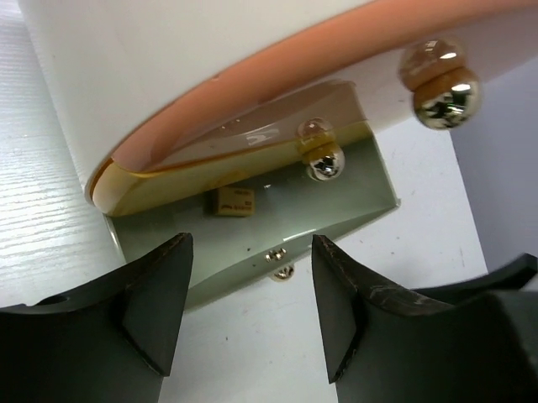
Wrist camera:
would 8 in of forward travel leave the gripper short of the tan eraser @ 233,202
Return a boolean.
False
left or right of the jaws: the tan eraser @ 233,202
Left.
